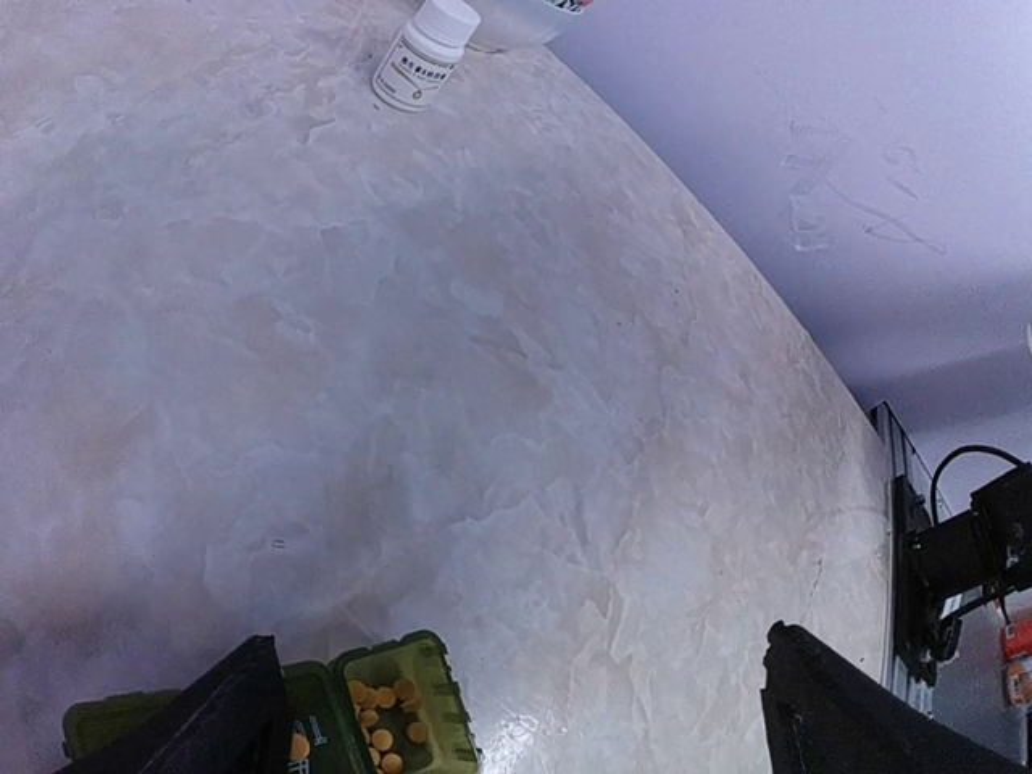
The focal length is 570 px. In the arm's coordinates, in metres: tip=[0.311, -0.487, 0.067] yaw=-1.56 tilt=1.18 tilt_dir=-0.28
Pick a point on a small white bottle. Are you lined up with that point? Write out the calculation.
Small white bottle: at (428, 47)
Spot straight below the gripper: (430, 687)
Error right in the picture ≈ -0.039 m
Error up in the picture ≈ 0.253 m
Picture right, in the arm's axes = (cos(yaw), sin(yaw)) = (cos(-1.56), sin(-1.56)) = (0.011, -1.000)
Picture up, in the arm's axes = (-sin(yaw), cos(yaw)) = (1.000, 0.011)
Move = error right × picture right + error up × picture up = -0.039 × (0.011, -1.000) + 0.253 × (1.000, 0.011) = (0.253, 0.042) m
Target = tip + move = (0.311, -0.487) + (0.253, 0.042) = (0.564, -0.445) m
Distance to move = √(0.253² + 0.042²) = 0.256 m
Lined up (within 0.02 m)? 0.256 ≥ 0.02, so no
